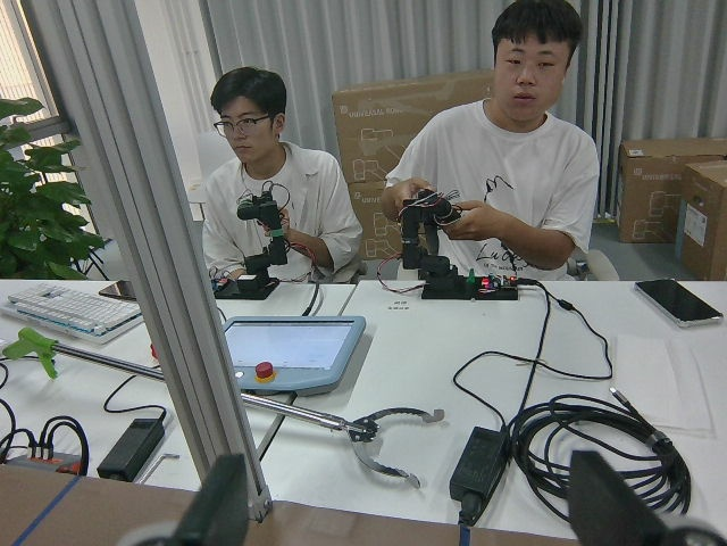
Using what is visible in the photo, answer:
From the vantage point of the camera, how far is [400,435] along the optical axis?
30.24 inches

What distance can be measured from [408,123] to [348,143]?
34.1 cm

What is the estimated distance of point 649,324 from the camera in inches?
36.79

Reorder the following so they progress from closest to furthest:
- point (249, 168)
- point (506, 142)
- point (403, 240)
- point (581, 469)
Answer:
point (581, 469), point (403, 240), point (506, 142), point (249, 168)

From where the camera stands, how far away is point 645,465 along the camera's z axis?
657 millimetres

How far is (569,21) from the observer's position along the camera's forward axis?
3.761 feet

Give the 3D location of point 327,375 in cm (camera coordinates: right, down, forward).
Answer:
(-6.2, 16.8, 86.1)

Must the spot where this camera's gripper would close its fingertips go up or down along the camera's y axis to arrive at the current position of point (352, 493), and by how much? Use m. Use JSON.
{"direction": "down", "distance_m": 0.227}

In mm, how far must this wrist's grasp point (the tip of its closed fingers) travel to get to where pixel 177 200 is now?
335

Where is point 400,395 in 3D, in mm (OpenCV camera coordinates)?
(55, 196, 847)

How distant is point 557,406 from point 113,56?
0.690 metres

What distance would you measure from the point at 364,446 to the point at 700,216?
2.327 m

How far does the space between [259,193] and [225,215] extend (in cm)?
13.0

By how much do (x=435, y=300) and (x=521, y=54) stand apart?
59.2 cm

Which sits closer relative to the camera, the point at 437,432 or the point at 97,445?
the point at 437,432

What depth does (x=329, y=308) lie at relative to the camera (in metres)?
1.133

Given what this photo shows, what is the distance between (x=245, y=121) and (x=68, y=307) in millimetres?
627

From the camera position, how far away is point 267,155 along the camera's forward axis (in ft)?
4.892

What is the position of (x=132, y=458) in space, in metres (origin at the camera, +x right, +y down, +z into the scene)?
(-0.332, 0.264, 0.750)

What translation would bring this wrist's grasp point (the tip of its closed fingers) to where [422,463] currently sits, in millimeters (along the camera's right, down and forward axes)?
(64, 199, 554)

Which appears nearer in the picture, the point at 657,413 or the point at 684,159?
the point at 657,413

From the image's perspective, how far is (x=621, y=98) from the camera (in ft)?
9.515

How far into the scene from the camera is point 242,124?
1.380 m

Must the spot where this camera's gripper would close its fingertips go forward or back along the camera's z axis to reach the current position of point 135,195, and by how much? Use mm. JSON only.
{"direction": "forward", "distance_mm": 257}

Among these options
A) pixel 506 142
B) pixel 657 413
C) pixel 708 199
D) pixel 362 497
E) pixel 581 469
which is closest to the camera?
pixel 581 469

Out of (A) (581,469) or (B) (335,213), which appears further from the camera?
(B) (335,213)

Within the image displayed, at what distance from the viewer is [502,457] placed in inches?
26.80
